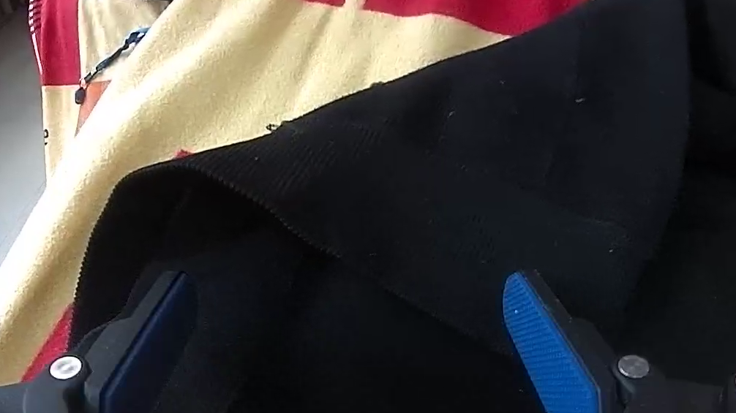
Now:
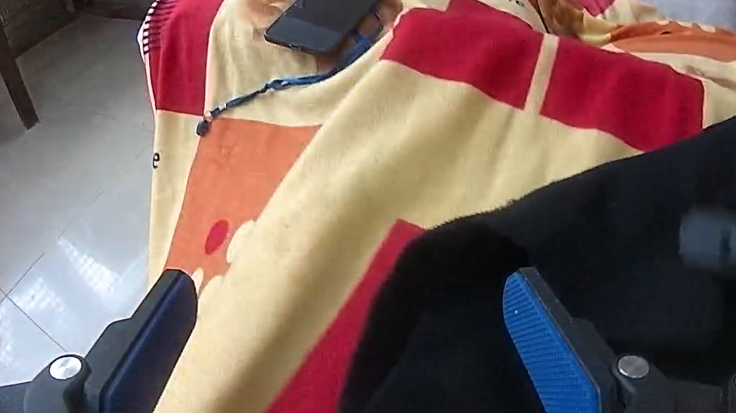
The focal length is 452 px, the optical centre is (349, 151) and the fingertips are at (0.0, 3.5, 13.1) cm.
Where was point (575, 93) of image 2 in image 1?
out of view
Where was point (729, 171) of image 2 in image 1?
[626, 49]
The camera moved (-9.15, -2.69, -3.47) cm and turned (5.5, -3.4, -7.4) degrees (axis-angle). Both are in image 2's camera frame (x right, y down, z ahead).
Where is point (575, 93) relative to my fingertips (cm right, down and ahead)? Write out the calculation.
In image 1: out of view, so can't triangulate
Depth by eye ≈ 26.7 cm
Right of the camera ≈ 14.7 cm
Down from the camera ≈ -3.8 cm
Offset = (right, down, depth) − fingertips = (14.7, -3.8, 26.7) − (0.0, 3.5, 13.1) = (14.7, -7.3, 13.6) cm
Is that point where the fingertips would close? no
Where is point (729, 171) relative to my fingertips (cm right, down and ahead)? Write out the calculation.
In image 1: (626, 49)
Lens distortion: too large to triangulate
Depth by eye ≈ 18.5 cm
Right of the camera ≈ 21.2 cm
Down from the camera ≈ 1.1 cm
Offset = (right, down, depth) − fingertips = (21.2, 1.1, 18.5) − (0.0, 3.5, 13.1) = (21.2, -2.4, 5.4) cm
Is that point where the fingertips would close? no
